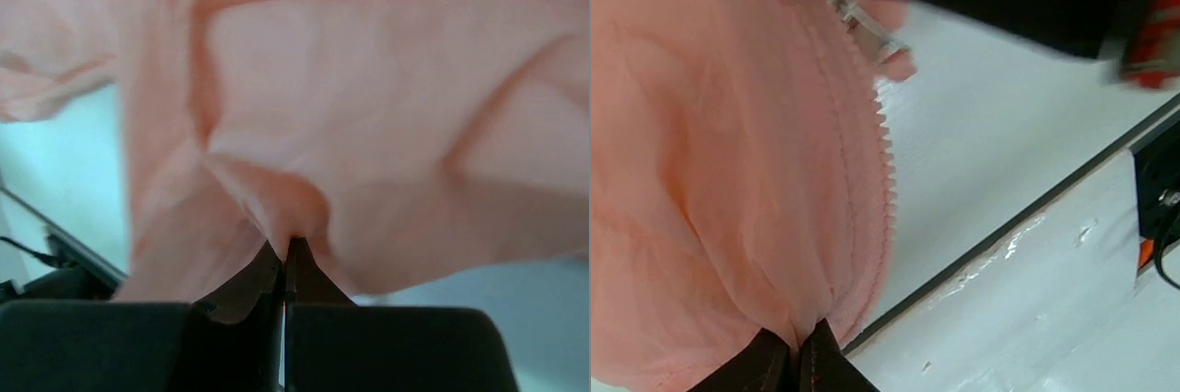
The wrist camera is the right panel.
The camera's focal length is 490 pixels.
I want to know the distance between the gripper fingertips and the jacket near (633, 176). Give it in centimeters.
7.4 cm
